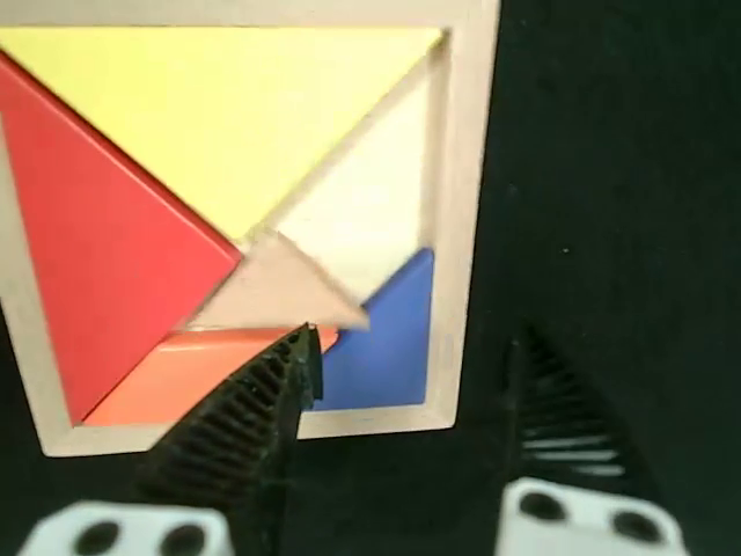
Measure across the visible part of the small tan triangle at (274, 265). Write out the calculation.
True size ≈ 3.0 cm
Edge pixels: (274, 230), (275, 327)
Size in pixels = sqrt((275 - 274)^2 + (327 - 230)^2) = 97 px
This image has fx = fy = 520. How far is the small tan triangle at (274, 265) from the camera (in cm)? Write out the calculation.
Depth = focal length * true size / size in pixels = 520 * 3.0 / 97 = 16.1 cm
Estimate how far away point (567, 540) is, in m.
0.072
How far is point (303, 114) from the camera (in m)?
0.135
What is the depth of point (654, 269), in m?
0.168
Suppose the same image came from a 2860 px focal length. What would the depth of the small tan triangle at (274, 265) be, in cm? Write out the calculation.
Depth = focal length * true size / size in pixels = 2860 * 3.0 / 97 = 88.5 cm
